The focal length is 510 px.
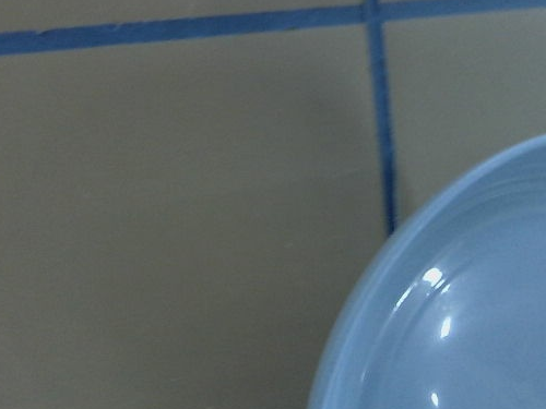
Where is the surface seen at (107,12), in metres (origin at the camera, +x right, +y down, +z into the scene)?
(-0.076, -0.088, 0.231)

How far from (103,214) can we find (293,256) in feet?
0.319

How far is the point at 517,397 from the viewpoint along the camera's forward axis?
19.4 centimetres

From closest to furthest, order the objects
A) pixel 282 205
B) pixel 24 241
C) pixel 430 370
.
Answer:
pixel 430 370
pixel 24 241
pixel 282 205

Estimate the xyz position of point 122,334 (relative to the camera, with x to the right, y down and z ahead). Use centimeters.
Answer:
(-7.2, 6.2, 24.2)

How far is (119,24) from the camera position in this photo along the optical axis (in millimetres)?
233

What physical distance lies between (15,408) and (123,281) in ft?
0.241

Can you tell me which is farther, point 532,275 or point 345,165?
point 345,165

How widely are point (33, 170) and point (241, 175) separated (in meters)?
0.096

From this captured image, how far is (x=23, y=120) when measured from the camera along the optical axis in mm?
224

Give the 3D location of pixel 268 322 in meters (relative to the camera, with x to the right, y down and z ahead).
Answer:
(-0.003, 0.061, 0.263)

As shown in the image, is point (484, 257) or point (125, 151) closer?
point (484, 257)

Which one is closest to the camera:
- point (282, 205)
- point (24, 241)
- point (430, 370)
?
point (430, 370)

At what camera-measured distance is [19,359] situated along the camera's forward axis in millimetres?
229

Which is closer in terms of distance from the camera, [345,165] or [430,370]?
[430,370]

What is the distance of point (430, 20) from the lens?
0.923ft

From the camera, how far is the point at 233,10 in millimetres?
249

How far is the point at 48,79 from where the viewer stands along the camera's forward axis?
22.6 centimetres

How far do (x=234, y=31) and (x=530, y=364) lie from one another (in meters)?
0.196

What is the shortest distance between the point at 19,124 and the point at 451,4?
23.4 cm

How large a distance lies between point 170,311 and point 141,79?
11.3 cm

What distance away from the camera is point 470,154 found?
29.5 cm

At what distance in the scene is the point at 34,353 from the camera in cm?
23.1
